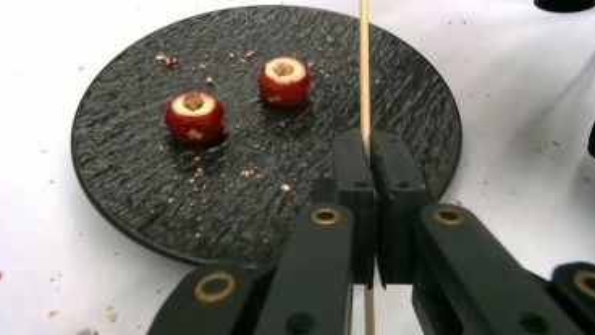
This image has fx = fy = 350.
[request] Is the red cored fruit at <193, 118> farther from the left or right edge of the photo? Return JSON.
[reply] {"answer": "right"}
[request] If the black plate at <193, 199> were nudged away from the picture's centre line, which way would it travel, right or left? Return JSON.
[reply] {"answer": "left"}
